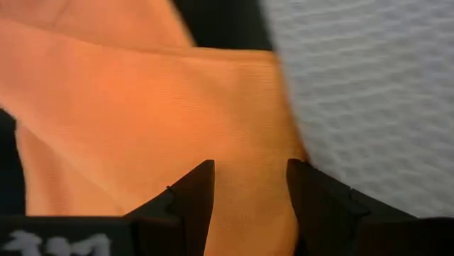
Only counting the approach direction, the orange towel at pixel (131, 107) is forward of the fingertip plane by 59 millimetres.
From the hand's current position, the cloth at pixel (366, 49) is to the right.
Aiming the tool tip at the orange towel at pixel (131, 107) without moving forward requires 78 millimetres left and 14 millimetres up.
The up/down offset of the cloth at pixel (366, 49) from the tool axis, in the end effector's frame, is 53 millimetres up.
Moving straight along its axis, the tool tip reaches the level of the cloth at pixel (366, 49) after 11 millimetres.
